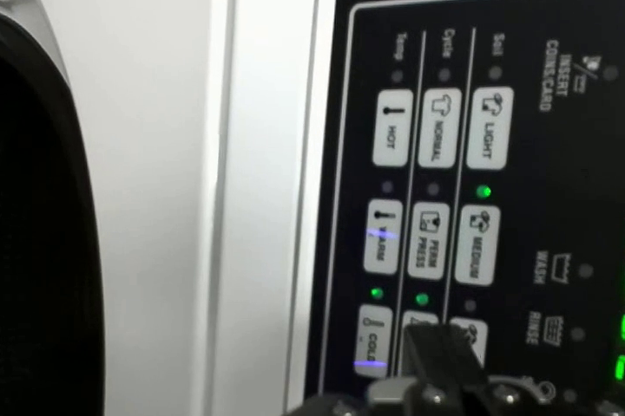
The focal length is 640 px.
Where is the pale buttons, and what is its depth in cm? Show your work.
Pixel: (428, 241)
Edges: (424, 278), (431, 202)
Apparent span = √((431 − 424)² + (278 − 202)²) = 76 px
Real span ≈ 2.5 cm
Depth = focal length × real span / apparent span = 640 × 2.5 / 76 = 21.1 cm
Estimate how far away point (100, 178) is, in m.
0.302
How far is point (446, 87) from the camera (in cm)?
20.7
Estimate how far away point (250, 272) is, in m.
0.252
